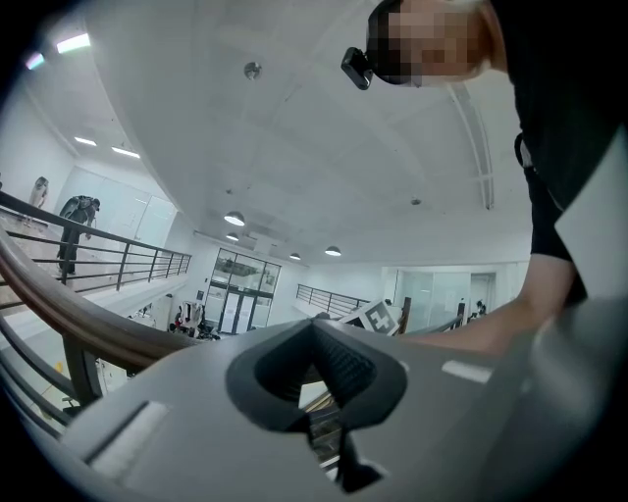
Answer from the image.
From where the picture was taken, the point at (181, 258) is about 410 centimetres away.
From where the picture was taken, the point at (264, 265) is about 720 centimetres away.
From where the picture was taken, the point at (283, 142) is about 223 centimetres away.
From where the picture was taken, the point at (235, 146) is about 237 centimetres away.
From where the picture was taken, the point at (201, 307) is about 506 centimetres away.
